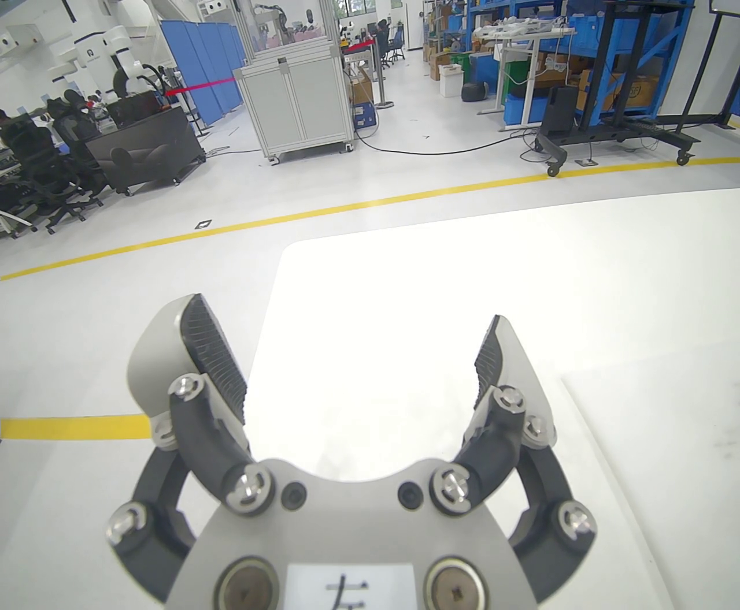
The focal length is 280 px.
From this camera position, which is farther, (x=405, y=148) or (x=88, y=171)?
(x=88, y=171)

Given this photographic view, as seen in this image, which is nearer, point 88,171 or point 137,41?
point 88,171

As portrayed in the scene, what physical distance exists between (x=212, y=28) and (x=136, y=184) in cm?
444.3

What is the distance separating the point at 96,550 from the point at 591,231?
1495mm

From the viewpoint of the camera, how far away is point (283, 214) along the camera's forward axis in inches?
79.61

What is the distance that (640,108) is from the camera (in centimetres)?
193.0

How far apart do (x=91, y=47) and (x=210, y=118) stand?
3013mm

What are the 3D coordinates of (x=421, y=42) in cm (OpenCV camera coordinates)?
(133.0, -578.7, 573.5)

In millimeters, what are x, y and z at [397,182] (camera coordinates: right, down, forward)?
(280, -936, 2073)

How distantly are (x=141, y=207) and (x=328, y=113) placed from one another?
207.8 centimetres

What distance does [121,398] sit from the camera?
115.1 centimetres

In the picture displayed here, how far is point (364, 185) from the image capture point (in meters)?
2.112

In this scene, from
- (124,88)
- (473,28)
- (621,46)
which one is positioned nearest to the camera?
(621,46)

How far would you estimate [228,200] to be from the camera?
2.387 m

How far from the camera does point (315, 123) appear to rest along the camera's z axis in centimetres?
252.4

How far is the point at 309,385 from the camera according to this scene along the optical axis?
286 mm

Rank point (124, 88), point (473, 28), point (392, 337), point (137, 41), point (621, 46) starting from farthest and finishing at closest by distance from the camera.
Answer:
point (137, 41) → point (473, 28) → point (124, 88) → point (621, 46) → point (392, 337)

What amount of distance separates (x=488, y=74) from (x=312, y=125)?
2.325m

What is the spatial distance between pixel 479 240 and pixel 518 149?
7.689ft

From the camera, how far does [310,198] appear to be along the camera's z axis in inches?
83.91

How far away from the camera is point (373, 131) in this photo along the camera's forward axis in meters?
2.994

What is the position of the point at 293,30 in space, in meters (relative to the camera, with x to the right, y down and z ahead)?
(-0.556, -2.282, 2.145)

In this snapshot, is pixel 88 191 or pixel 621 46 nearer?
pixel 621 46
